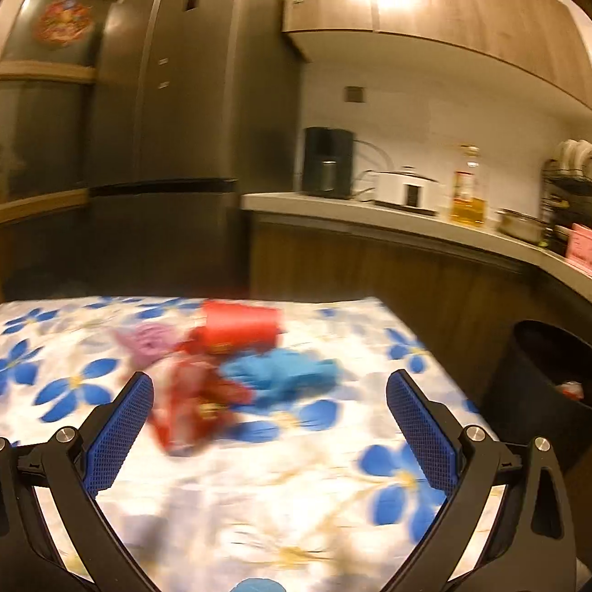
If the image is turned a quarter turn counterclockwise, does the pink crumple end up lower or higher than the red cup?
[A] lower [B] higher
A
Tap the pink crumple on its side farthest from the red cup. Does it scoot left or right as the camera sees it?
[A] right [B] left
A
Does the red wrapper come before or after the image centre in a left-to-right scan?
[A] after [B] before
B
